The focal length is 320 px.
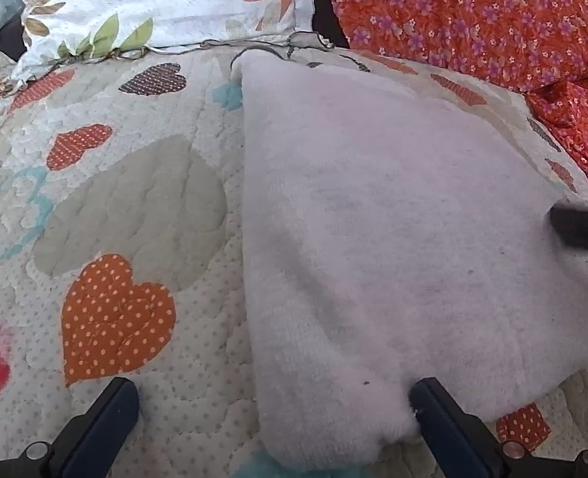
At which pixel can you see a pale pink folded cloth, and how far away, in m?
(385, 249), 0.108 m

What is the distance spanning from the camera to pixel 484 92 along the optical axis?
43.7cm

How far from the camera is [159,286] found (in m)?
0.132

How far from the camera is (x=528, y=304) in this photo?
0.114 metres

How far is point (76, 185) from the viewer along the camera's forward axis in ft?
0.577

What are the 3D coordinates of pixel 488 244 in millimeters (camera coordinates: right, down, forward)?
(87, -1, 127)

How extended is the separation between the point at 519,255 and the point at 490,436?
0.328ft

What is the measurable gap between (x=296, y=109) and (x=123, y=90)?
0.753 ft

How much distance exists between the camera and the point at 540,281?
0.404ft

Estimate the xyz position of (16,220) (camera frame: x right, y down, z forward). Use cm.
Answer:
(-17.5, -2.0, 14.9)

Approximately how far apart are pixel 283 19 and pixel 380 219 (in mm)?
397

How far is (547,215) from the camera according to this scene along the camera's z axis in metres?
0.155

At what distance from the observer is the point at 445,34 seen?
0.454 metres

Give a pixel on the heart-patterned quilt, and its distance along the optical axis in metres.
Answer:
(111,197), 0.169 metres

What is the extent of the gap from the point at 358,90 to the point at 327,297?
0.506 ft

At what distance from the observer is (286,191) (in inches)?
4.54

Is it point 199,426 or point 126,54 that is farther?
point 126,54

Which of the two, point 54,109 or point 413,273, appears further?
point 54,109

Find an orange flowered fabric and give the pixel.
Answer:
[464,2]

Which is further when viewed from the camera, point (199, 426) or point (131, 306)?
point (131, 306)
